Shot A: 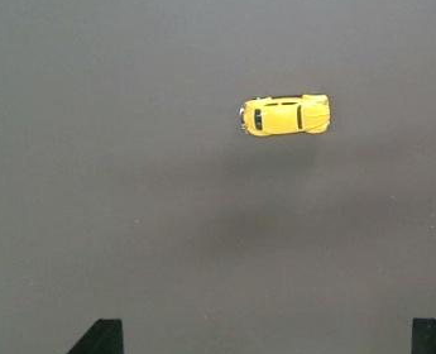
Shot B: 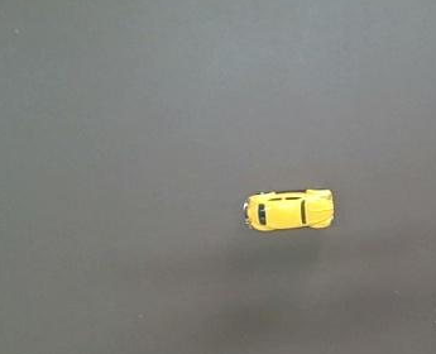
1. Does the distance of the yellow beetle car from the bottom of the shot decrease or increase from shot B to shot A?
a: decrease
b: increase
b
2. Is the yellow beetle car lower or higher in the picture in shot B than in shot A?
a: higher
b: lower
b
